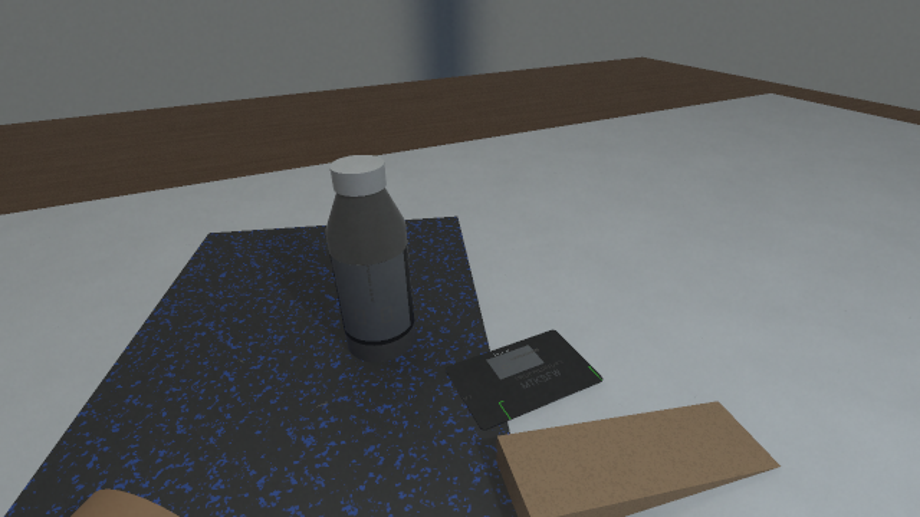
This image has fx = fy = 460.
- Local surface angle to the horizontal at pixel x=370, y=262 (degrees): 89 degrees
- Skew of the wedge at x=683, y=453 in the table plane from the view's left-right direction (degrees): 16 degrees
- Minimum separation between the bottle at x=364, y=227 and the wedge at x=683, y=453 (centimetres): 9.8 centimeters
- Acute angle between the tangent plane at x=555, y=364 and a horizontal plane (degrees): 0 degrees
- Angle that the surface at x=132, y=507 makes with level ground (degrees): 5 degrees
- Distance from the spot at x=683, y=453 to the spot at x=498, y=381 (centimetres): 10.7 centimeters
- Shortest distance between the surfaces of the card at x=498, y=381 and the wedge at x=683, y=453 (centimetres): 2.0 centimeters
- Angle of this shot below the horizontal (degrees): 32 degrees
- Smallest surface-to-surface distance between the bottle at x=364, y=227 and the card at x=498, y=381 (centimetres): 3.1 centimeters
